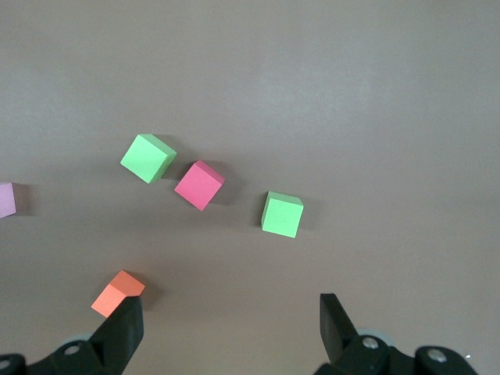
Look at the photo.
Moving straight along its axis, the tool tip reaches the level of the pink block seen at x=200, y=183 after 352 mm.
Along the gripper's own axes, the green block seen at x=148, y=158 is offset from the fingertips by 157 mm to the left, 71 mm up and 350 mm forward.
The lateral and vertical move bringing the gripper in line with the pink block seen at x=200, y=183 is 72 mm to the left and 27 mm up.
